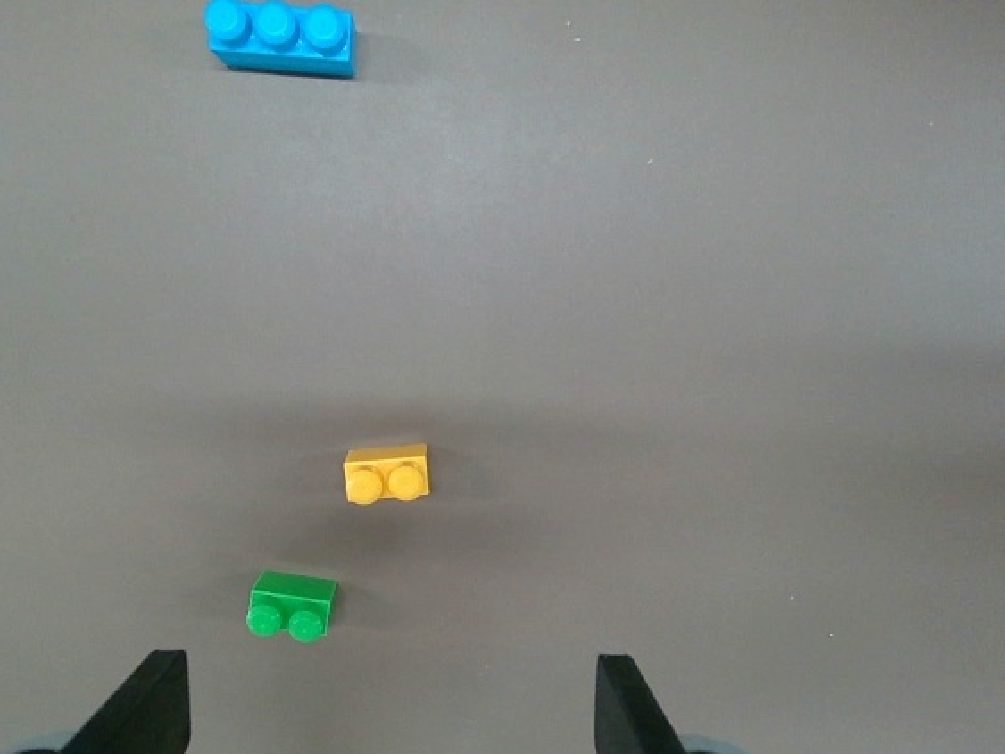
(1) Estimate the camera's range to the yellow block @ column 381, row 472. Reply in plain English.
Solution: Its depth is about 51.2 centimeters.
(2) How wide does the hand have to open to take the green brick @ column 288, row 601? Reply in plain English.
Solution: Somewhere near 6.2 centimeters.
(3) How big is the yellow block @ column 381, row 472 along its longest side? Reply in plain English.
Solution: It measures roughly 6.0 centimeters.
